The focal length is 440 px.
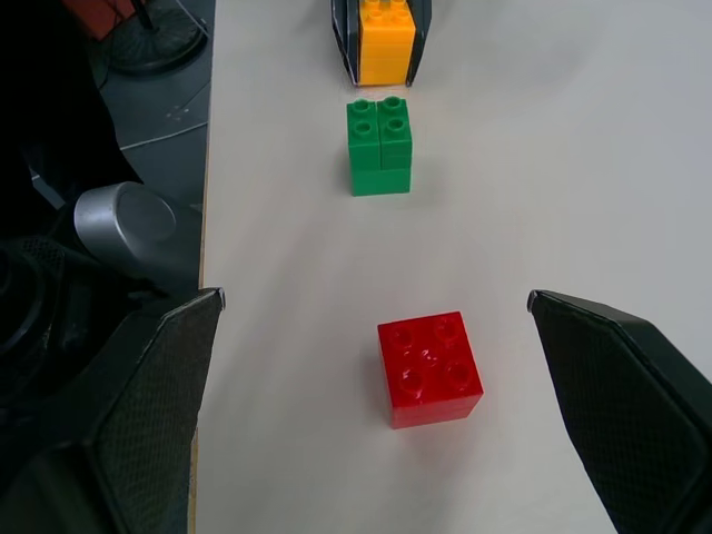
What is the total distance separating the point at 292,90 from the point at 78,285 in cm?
20.1

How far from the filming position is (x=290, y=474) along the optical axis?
0.533 ft

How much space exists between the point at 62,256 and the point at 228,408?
21.1cm

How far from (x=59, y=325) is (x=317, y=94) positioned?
224 mm

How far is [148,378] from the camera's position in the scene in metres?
0.064

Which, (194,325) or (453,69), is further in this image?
(453,69)

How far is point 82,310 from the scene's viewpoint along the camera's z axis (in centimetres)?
29.8

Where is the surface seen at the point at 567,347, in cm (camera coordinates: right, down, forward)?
(4.3, 1.6, 8.6)

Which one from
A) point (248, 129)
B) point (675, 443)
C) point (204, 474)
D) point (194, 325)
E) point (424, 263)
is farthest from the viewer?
point (248, 129)

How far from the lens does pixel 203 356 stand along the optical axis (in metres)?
0.089

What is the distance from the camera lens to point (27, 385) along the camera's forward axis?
264 mm

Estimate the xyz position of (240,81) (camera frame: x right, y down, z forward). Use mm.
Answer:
(-75, -125, 300)

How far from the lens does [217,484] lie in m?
0.160

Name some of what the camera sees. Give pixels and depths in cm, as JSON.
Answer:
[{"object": "green cube", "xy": [386, 146], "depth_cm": 20.6}]

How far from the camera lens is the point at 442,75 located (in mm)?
285

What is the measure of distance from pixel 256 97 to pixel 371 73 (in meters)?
0.077

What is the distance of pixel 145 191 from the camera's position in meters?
0.409

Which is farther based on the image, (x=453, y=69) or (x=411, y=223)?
(x=453, y=69)
